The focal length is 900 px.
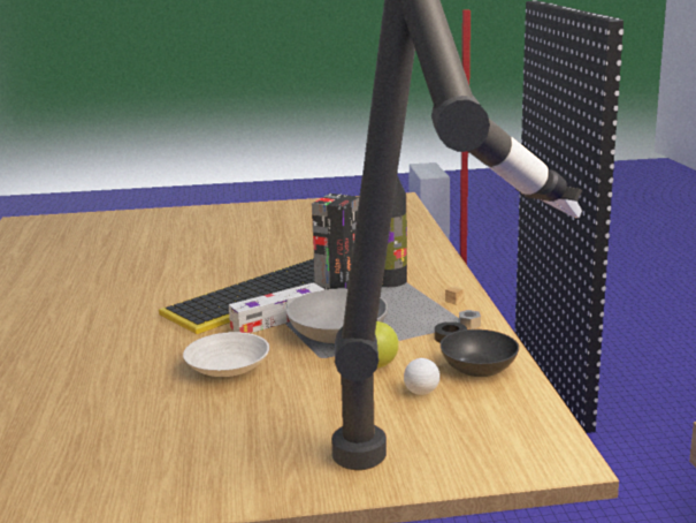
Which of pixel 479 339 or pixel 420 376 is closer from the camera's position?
pixel 420 376

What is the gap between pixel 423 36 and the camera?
99.2cm

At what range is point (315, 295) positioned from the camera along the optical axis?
66.86 inches

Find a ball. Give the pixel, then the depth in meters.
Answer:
(421, 376), 1.387 meters

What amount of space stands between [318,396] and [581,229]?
5.484ft

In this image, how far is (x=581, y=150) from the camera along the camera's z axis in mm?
2806

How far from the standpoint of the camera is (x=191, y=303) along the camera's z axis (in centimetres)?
175.3

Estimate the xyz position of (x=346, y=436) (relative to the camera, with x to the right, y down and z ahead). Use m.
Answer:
(-0.001, 0.238, 1.232)

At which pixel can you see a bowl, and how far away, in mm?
(479, 351), 1531 mm

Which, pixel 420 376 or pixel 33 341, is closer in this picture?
pixel 420 376

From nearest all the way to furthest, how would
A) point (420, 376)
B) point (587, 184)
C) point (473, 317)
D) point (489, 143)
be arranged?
point (489, 143) → point (420, 376) → point (473, 317) → point (587, 184)

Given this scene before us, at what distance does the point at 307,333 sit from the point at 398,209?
363 mm

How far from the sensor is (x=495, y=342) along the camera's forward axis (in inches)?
60.14

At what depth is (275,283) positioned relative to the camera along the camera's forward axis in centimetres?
183.6

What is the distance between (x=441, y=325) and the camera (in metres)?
1.615

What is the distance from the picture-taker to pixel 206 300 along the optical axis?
1.767 m

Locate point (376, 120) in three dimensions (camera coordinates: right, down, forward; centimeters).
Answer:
(3.5, -17.0, 107.8)

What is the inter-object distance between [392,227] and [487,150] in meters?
0.804

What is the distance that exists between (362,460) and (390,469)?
0.042 metres

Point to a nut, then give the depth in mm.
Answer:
(469, 318), 1635 mm

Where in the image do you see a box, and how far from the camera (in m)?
(334, 239), 1.694 m
